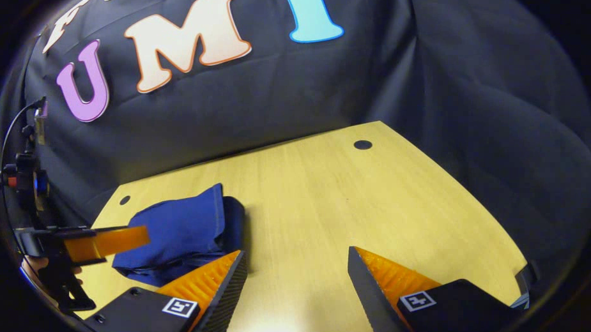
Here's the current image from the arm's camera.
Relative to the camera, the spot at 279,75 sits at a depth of 0.526 m.
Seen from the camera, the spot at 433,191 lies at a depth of 0.356 m.
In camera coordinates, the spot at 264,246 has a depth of 0.335 m.
